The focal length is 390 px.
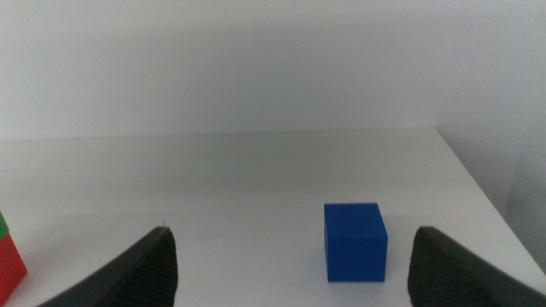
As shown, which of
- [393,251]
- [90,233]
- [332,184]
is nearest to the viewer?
[393,251]

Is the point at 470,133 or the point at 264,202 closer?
the point at 264,202

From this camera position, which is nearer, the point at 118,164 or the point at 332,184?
the point at 332,184

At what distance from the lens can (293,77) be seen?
2.029ft

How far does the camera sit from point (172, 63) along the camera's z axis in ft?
2.025

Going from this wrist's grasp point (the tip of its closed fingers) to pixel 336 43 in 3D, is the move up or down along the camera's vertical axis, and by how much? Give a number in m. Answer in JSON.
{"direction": "up", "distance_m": 0.199}

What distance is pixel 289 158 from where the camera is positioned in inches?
22.72

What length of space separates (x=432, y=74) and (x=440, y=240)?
561 millimetres

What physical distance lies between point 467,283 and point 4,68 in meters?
0.749

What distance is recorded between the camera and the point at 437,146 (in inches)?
23.38

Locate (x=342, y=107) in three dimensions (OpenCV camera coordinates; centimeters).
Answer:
(11.4, -7.4, 63.6)

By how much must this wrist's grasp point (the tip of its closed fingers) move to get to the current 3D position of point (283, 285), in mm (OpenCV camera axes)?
(3, 90, 237)

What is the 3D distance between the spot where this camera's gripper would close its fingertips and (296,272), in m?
0.264

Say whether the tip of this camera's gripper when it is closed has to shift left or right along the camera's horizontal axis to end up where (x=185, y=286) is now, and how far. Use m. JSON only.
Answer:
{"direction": "left", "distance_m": 0.087}

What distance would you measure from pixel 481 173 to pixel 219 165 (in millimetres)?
454

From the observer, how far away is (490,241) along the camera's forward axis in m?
0.394

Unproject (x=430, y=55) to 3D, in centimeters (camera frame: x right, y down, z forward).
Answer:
(24.0, -14.9, 59.2)

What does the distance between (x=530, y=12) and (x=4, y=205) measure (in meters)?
0.761

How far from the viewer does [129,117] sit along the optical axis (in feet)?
2.169

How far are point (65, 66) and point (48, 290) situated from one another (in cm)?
40.1

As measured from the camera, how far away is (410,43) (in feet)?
1.924

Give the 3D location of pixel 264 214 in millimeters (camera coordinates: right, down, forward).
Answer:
(-11, 73, 453)

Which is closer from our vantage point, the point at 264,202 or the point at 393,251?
the point at 393,251

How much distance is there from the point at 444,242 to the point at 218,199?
0.402 metres

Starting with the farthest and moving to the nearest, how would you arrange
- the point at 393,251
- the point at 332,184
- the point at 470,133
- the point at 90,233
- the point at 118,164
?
the point at 470,133, the point at 118,164, the point at 332,184, the point at 90,233, the point at 393,251

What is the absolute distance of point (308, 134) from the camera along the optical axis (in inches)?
25.54

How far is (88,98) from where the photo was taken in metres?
0.650
